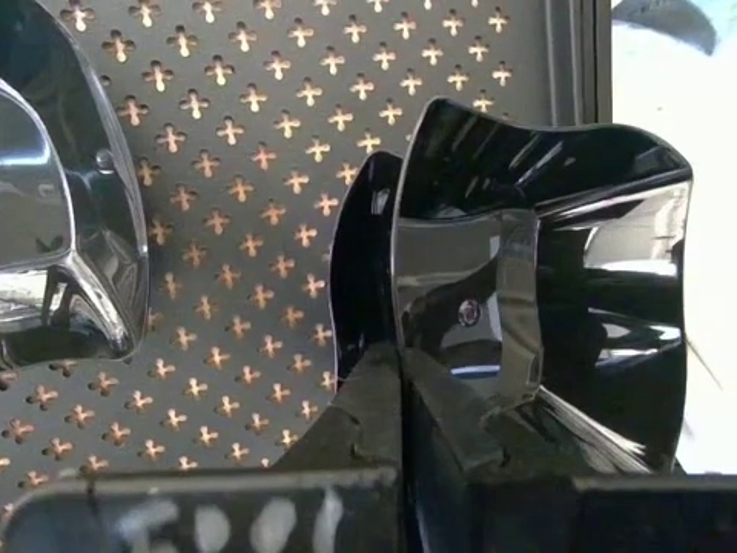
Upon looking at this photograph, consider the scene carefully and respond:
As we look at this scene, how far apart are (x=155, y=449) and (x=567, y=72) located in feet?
0.586

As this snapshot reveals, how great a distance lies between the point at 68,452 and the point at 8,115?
94 millimetres

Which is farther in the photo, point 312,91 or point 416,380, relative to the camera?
point 312,91

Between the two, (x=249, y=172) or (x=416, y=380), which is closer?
(x=416, y=380)

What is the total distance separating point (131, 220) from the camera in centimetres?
11.4

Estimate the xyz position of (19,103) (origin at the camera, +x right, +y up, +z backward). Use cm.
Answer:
(-7.1, 3.5, -9.9)

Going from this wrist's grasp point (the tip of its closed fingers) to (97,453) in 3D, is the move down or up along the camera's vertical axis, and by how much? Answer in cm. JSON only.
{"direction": "down", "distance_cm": 3.2}

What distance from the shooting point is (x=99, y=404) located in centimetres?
14.0

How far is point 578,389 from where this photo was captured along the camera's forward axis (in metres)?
0.131

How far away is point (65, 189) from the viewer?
0.337 feet

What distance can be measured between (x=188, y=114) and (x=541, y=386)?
0.120m

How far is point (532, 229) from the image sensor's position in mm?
133

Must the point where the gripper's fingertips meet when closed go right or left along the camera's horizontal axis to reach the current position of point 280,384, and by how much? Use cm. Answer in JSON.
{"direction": "left", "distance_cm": 3.6}

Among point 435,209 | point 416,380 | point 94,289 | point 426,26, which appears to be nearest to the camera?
point 416,380

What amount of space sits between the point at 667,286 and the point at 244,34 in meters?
0.132

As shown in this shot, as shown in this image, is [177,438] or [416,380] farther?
[177,438]

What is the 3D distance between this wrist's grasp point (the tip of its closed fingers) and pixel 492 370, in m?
0.029

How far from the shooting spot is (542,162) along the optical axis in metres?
0.128

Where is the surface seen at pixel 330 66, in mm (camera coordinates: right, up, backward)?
(-11, 61, -145)

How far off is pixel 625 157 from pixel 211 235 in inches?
4.42

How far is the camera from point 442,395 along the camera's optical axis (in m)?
0.080

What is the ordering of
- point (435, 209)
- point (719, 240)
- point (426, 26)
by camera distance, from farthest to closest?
point (719, 240)
point (426, 26)
point (435, 209)

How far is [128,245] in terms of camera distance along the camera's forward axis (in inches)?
4.50

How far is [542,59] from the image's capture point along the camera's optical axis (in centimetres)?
16.5

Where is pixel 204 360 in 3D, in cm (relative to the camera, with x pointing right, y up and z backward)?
(-4.9, -2.5, -14.8)

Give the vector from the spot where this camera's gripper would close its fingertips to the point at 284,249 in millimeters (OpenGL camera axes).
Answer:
(-33, 28, -40)
